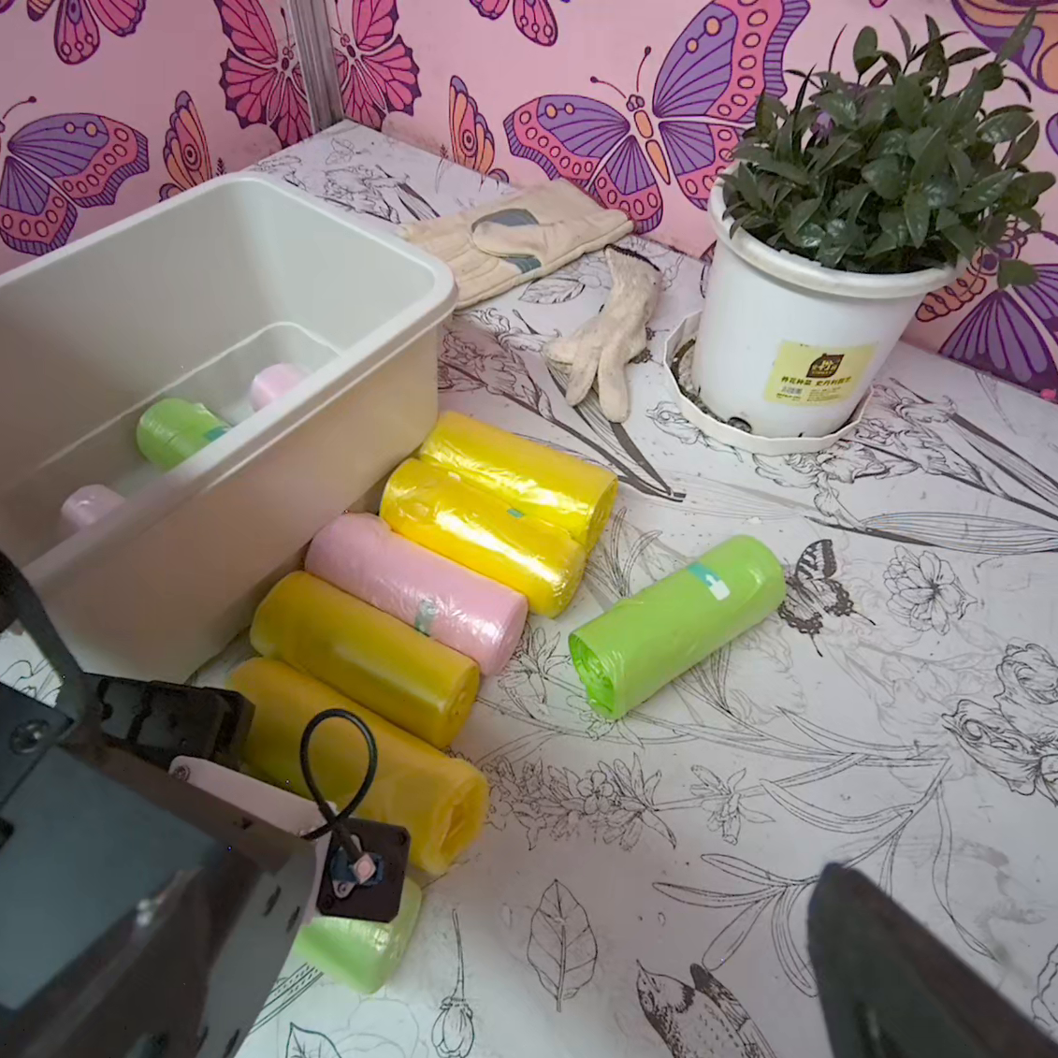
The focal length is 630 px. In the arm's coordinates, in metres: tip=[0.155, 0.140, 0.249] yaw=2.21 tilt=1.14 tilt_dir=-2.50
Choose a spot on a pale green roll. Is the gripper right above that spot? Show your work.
Pale green roll: pixel (360, 943)
Where the gripper would land: (512, 1033)
Error right in the picture ≈ -0.067 m
Error up in the picture ≈ 0.027 m
Picture right, in the arm's axes = (cos(yaw), sin(yaw)) = (cos(2.21), sin(2.21)) = (-0.597, 0.803)
Picture up, in the arm's axes = (-sin(yaw), cos(yaw)) = (-0.803, -0.597)
Move = error right × picture right + error up × picture up = -0.067 × (-0.597, 0.803) + 0.027 × (-0.803, -0.597) = (0.018, -0.070) m
Goal = tip + move = (0.155, 0.140) + (0.018, -0.070) = (0.173, 0.070) m
Length of the move = √(0.018² + (-0.070)²) = 0.072 m
Lined up (within 0.02 m)? 0.072 ≥ 0.02, so no
